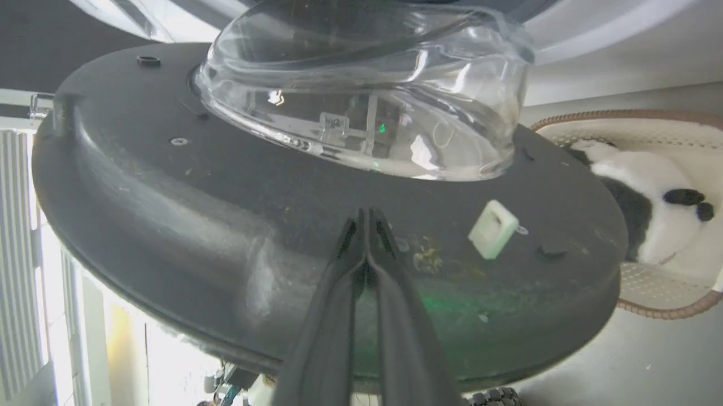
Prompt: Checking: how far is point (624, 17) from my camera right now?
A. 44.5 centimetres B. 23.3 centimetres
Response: B.

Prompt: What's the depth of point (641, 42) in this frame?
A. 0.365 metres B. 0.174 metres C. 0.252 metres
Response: C.

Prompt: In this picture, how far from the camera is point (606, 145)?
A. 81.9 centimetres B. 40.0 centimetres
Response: B.

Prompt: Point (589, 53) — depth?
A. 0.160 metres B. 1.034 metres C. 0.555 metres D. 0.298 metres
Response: D.

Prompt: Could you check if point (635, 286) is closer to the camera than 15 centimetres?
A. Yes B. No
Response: B.

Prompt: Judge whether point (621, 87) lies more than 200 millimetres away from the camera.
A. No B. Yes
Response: B.

